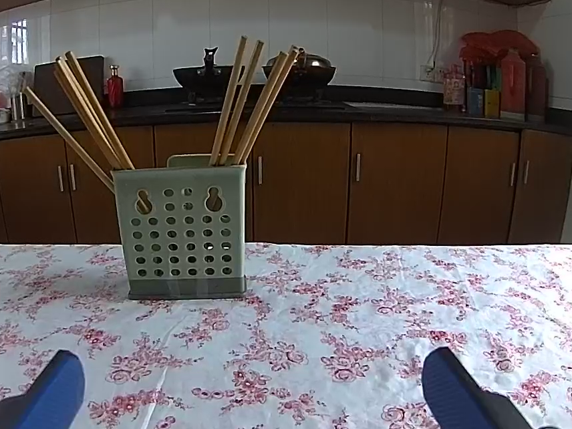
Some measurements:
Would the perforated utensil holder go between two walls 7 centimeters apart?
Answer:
no
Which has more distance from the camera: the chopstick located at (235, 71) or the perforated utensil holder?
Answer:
the perforated utensil holder
